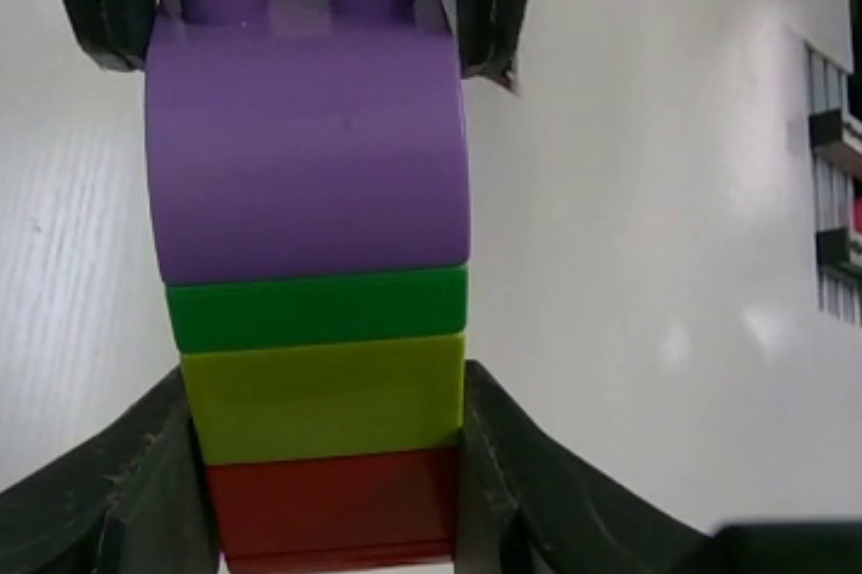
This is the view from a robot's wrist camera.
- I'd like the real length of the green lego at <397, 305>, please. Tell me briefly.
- 3.2 cm.
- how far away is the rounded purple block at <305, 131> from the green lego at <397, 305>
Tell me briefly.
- approx 2.2 cm
